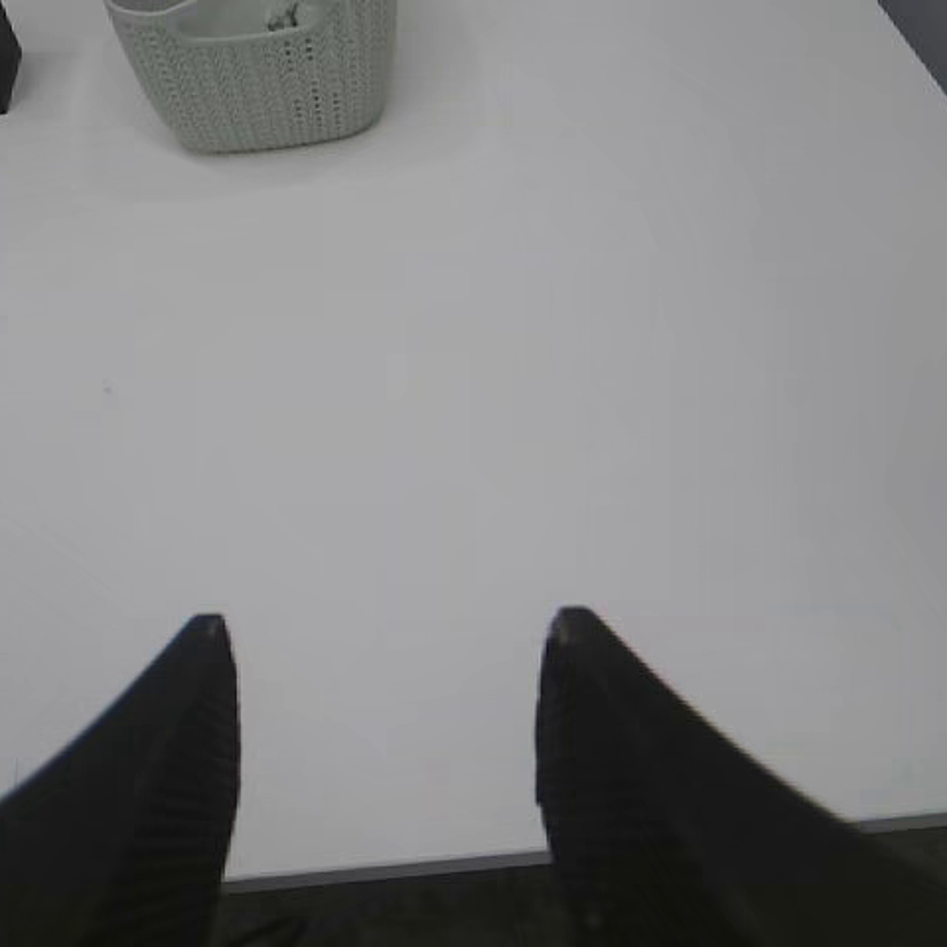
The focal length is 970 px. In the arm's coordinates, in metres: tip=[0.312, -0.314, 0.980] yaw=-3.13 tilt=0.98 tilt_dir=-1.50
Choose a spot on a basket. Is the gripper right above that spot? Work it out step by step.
Basket: at (243, 73)
Spot straight below the gripper: (434, 881)
Offset right in the image ≈ -0.079 m
Offset up in the image ≈ 0.379 m
Image right, in the arm's axes = (cos(yaw), sin(yaw)) = (cos(-3.13), sin(-3.13)) = (-1.000, -0.012)
Image up, in the arm's axes = (-sin(yaw), cos(yaw)) = (0.012, -1.000)
Move = offset right * image right + offset up * image up = -0.079 * (-1.000, -0.012) + 0.379 * (0.012, -1.000) = (0.084, -0.378) m
Goal = tip + move = (0.312, -0.314) + (0.084, -0.378) = (0.396, -0.692) m
Length of the move = sqrt(0.084^2 + (-0.378)^2) = 0.387 m
Lined up (within 0.02 m)? 0.387 >= 0.02, so no
